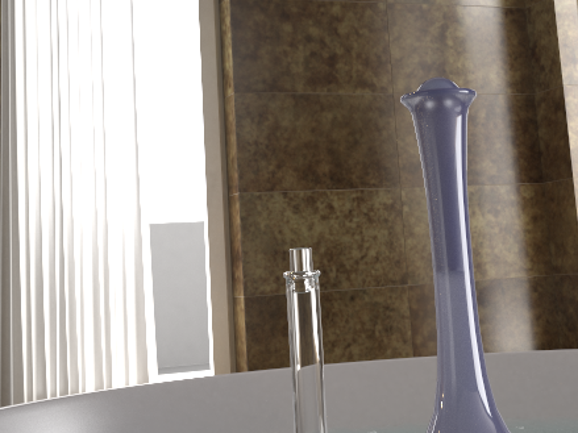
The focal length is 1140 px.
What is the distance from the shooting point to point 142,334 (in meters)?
3.83

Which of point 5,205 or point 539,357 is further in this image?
point 5,205

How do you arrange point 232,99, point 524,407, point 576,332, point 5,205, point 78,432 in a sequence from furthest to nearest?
1. point 576,332
2. point 232,99
3. point 5,205
4. point 524,407
5. point 78,432

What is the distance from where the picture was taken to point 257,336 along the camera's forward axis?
4034 mm

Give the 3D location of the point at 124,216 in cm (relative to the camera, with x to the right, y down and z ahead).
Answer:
(-55, -1, 386)

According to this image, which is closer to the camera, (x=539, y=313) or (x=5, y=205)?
(x=5, y=205)

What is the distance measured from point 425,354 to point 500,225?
22.9 inches

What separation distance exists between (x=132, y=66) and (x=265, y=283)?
2.91 feet

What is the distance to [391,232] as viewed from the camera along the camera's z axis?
425 cm

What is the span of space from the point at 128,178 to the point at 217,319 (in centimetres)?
60

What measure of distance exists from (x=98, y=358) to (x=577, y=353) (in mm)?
1732

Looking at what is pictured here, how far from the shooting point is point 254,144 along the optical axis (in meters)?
4.08

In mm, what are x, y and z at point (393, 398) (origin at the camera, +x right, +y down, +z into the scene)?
(233, 397, 2620)

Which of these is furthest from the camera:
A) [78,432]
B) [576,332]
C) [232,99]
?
[576,332]

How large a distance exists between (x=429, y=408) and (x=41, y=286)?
158cm

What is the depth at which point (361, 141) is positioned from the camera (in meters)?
4.23

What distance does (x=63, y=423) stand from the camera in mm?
2255

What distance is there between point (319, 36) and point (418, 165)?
62 centimetres

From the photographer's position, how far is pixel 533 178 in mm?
4493

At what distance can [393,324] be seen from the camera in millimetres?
4224

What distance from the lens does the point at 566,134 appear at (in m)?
4.34

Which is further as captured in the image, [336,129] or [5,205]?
[336,129]

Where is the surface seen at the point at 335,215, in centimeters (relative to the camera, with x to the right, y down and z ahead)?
(17, -1, 417)
